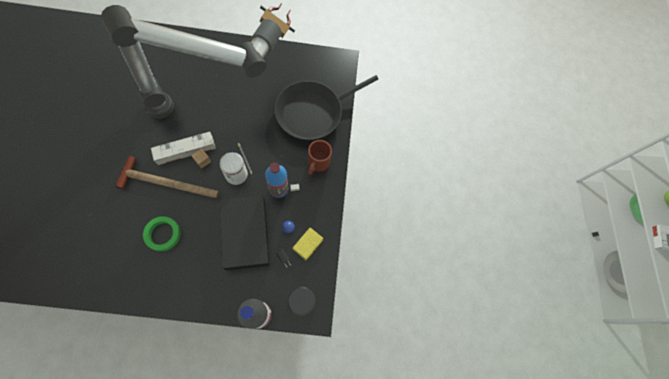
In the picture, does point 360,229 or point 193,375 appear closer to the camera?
point 193,375

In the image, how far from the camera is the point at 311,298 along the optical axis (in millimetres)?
1207

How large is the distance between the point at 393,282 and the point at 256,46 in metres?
1.334

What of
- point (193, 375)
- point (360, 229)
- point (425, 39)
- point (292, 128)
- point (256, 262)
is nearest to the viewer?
point (256, 262)

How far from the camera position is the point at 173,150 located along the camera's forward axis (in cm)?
132.0

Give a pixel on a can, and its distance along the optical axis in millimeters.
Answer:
(233,168), 1244 millimeters

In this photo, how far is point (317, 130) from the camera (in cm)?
142.7

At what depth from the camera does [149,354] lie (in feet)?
5.948

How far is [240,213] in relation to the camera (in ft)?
4.094

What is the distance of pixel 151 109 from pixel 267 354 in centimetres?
120.8

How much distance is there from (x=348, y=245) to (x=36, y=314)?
1.509 m

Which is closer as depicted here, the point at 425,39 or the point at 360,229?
the point at 360,229

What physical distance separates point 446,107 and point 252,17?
132.9 centimetres

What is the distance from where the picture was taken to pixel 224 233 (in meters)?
1.224

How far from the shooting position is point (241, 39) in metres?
1.533

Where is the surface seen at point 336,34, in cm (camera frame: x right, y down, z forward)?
(1.0, -97.7, 247.7)

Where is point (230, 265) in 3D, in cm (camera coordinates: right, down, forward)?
(-31.6, 23.0, 119.4)

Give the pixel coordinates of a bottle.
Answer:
[276,180]

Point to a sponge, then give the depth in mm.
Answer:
(308, 244), 1265 mm

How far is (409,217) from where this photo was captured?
6.977 feet
